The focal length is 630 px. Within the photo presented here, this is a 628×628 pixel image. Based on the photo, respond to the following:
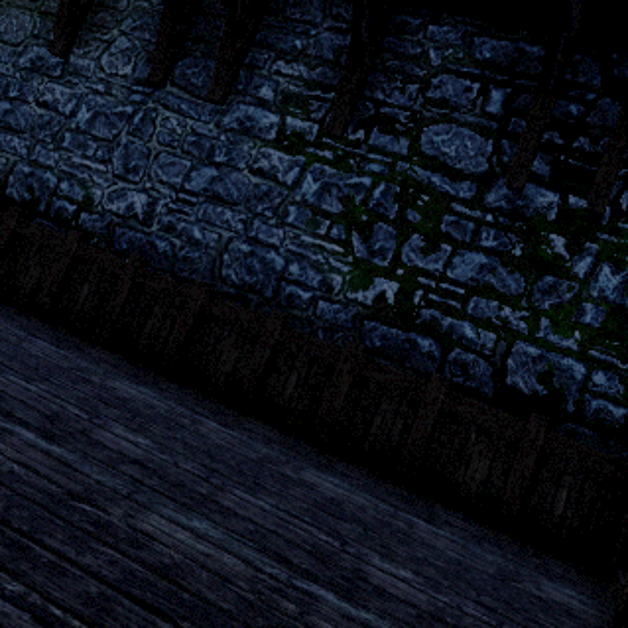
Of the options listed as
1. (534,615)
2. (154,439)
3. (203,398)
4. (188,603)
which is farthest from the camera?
(203,398)

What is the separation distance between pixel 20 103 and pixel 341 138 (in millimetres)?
4852

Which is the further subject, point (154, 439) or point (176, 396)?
point (176, 396)

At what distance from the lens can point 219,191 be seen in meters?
7.85

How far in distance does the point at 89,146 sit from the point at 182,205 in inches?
67.6

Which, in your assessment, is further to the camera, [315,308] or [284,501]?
[315,308]

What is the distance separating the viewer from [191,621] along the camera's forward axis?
265 cm

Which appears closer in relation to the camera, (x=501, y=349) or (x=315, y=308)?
(x=501, y=349)

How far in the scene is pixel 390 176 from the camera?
23.1 ft

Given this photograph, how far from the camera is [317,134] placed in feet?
24.4

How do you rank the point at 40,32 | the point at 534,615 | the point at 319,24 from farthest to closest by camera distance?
the point at 40,32 > the point at 319,24 > the point at 534,615

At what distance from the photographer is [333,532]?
4.16m

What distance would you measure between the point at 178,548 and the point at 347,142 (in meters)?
5.21

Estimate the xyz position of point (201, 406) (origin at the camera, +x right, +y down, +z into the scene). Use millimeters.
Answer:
(-1013, 843, 6395)

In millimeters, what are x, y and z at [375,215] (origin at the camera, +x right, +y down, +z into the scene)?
(716, -1136, 7039)

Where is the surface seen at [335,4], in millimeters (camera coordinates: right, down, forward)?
(283, -3895, 7607)

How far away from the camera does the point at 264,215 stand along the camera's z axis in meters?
7.57

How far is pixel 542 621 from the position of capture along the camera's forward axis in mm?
3862

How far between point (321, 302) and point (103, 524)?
13.8ft

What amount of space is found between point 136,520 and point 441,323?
13.1ft

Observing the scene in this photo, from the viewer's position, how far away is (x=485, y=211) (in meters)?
6.56

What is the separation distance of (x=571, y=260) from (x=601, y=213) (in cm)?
57

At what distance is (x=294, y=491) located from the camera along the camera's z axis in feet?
15.5
